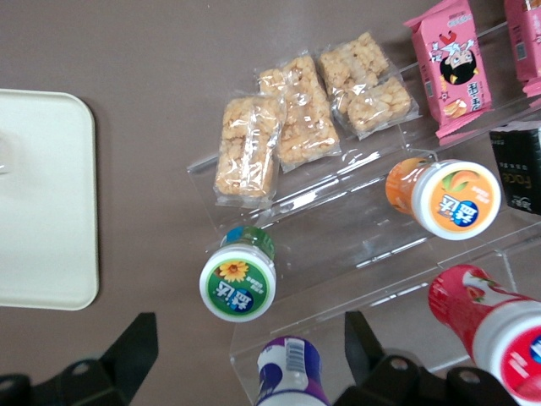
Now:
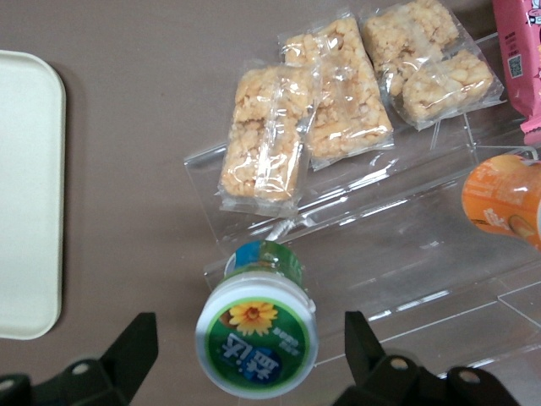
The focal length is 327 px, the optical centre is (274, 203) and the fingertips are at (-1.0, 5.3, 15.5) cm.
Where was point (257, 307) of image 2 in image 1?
[236, 264]
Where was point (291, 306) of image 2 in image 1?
[257, 263]
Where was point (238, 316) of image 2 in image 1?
[225, 270]
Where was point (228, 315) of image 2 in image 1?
[219, 270]
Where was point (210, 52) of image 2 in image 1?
[202, 84]
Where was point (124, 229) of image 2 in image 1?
[144, 223]
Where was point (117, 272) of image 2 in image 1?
[140, 256]
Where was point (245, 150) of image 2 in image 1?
[232, 160]
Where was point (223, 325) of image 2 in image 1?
[216, 276]
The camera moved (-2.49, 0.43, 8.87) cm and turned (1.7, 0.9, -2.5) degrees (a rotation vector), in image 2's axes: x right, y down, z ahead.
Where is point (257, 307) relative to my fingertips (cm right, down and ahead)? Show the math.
In image 1: (236, 264)
Lens distortion: small
With the camera's turn undone = (236, 264) rotated by (-1.7, -0.9, 2.5) degrees = (228, 272)
Disparity in y = 272 - 307 = -35 px
Pixels from centre = 272 - 203 = 69 px
Depth = (focal length * move down - pixels from centre * move ahead) / disparity = (327 * 0.43 - 69 * 8.87) / (-35) = (140.61 - 612.03) / (-35) = -471.42 / (-35) = 13.5 cm
Right of the camera = (x - centre x) * depth / focal length = (257 - 274) * 13.5 / 327 = -0.7 cm
Down from the camera = (y - centre y) * depth / focal length = (307 - 203) * 13.5 / 327 = 4.3 cm
From the fingertips = (right, down, depth) - fingertips = (-0.7, 4.3, 13.5) - (-1.0, 5.3, 15.5) = (0.3, -1.0, -2.0) cm
Would closing now pinch that exact spot? maybe
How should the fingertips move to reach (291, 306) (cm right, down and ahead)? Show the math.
In image 1: (257, 263)
Lens distortion: small
With the camera's turn undone = (257, 263) rotated by (-1.7, -0.9, 2.5) degrees = (249, 272)
Disparity in x = 249 - 291 = -42 px
Pixels from centre = 249 - 274 = -25 px
Depth = (focal length * move right - pixels from centre * move ahead) / disparity = (327 * (-2.49) - (-25) * 8.87) / (-42) = (-814.23 - (-221.75)) / (-42) = -592.48 / (-42) = 14.1 cm
Right of the camera = (x - centre x) * depth / focal length = (291 - 274) * 14.1 / 327 = 0.7 cm
Down from the camera = (y - centre y) * depth / focal length = (306 - 203) * 14.1 / 327 = 4.4 cm
From the fingertips = (right, down, depth) - fingertips = (0.7, 4.4, 14.1) - (-1.0, 5.3, 15.5) = (1.7, -0.9, -1.4) cm
Would closing now pinch that exact spot? yes
